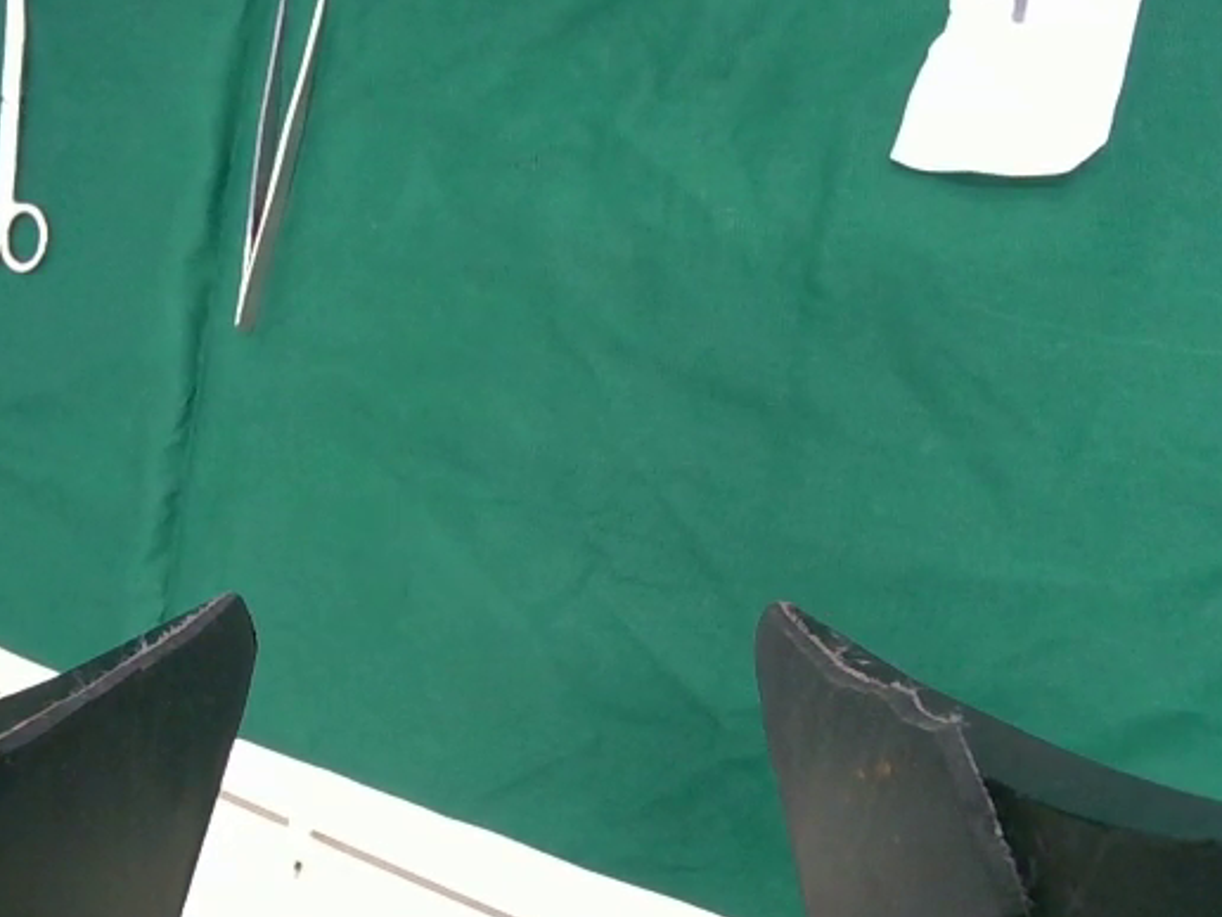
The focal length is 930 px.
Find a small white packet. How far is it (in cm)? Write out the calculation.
Pixel: (1021, 77)
Edge pixels: (945, 27), (1124, 75)
Apparent size = √((1124 − 945)² + (75 − 27)²) = 185 px
Physical size ≈ 4.8 cm
Distance from the camera = focal length × physical size / apparent size = 930 × 4.8 / 185 = 24.1 cm
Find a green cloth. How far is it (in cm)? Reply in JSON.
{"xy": [621, 361], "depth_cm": 30.1}
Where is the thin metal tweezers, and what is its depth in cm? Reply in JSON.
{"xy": [280, 133], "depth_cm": 34.6}
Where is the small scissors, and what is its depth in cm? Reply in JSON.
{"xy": [1, 207], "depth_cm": 40.2}
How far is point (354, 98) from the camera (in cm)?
33.4
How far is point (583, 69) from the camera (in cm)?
30.1
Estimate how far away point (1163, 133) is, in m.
0.241
